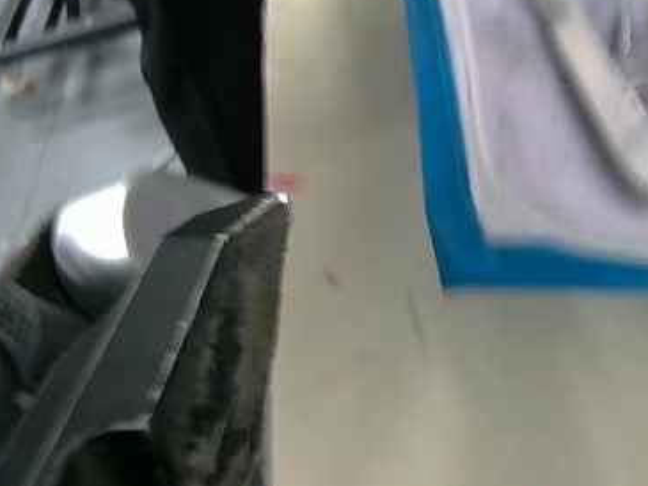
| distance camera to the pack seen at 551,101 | 5.5in |
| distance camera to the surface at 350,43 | 7.7in |
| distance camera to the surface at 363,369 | 5.2in |
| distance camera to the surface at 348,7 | 8.2in |
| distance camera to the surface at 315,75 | 7.6in |
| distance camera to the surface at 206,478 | 2.7in |
